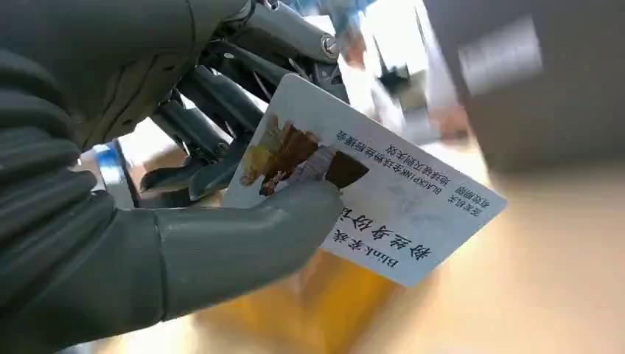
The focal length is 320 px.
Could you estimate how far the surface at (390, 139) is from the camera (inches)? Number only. 5
